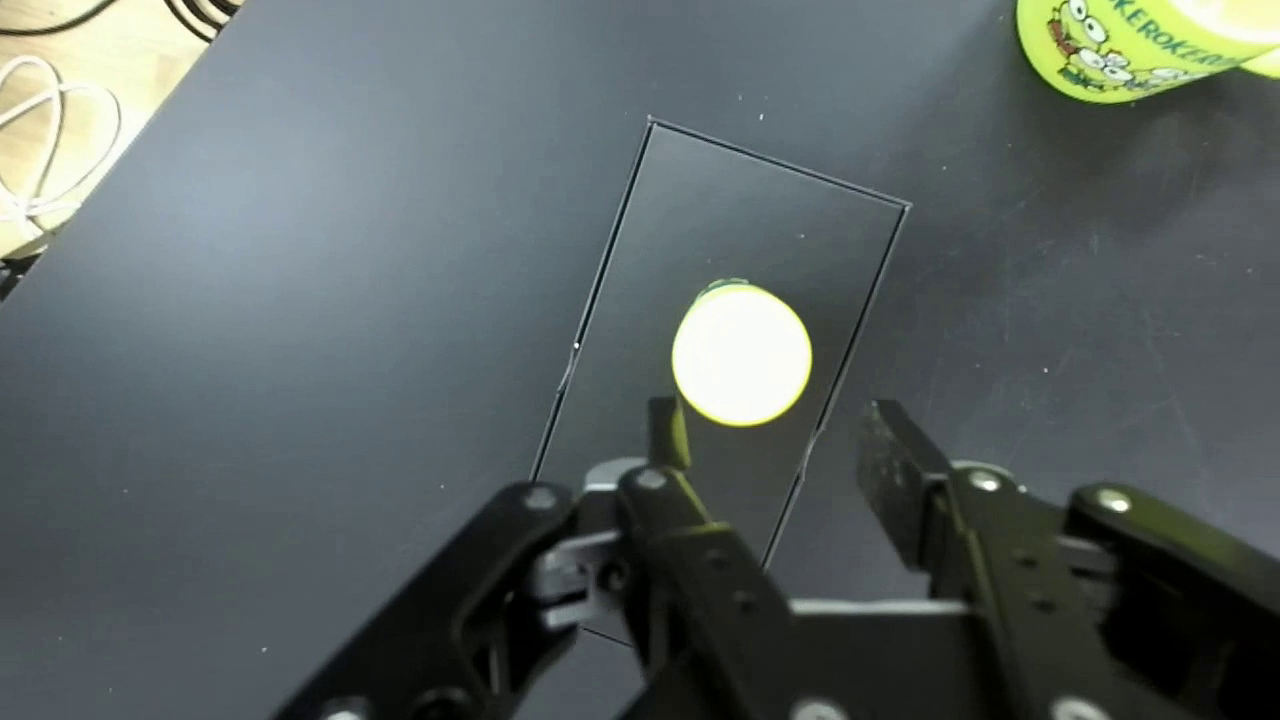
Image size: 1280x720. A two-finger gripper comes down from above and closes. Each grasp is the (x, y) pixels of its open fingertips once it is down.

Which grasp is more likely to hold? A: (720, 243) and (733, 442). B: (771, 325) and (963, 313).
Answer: A

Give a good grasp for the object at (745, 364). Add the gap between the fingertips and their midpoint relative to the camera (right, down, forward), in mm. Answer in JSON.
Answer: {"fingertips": [[643, 364], [833, 323]], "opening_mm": 56, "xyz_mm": [27, -6, 214]}

